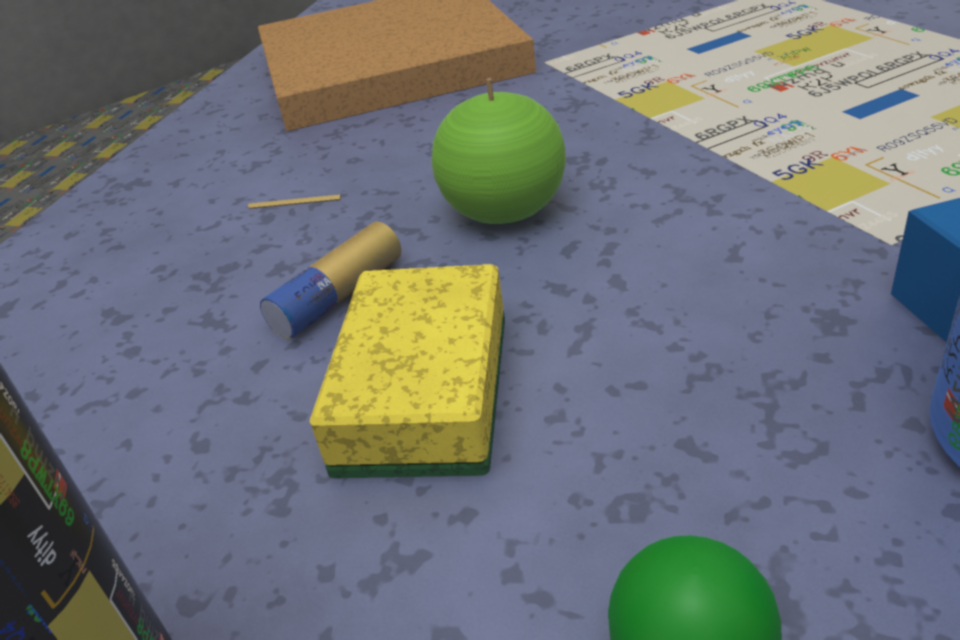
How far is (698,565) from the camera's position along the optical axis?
202 millimetres

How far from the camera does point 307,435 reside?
1.040ft

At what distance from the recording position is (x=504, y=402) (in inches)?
12.52

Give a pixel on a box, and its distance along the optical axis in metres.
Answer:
(389,56), 0.564 metres

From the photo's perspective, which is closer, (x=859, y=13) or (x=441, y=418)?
(x=441, y=418)

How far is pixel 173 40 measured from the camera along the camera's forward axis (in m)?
2.947

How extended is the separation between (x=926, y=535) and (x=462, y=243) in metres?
0.238

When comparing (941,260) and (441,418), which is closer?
(441,418)

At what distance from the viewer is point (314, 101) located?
0.540 metres

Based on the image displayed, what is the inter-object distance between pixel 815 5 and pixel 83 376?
544mm

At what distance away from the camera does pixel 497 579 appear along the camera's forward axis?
0.841ft

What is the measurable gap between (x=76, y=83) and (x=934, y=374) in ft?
9.990

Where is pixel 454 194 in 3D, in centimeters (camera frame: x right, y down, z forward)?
(-1.2, -5.9, 39.7)

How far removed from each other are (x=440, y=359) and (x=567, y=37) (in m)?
0.400

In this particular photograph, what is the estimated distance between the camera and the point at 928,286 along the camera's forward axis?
0.314 m

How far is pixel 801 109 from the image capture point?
1.574ft

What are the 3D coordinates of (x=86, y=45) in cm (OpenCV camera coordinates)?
(-130.7, -91.2, 278.3)

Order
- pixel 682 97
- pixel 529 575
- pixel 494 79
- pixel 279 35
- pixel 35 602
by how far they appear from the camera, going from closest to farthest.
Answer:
pixel 35 602, pixel 529 575, pixel 682 97, pixel 494 79, pixel 279 35
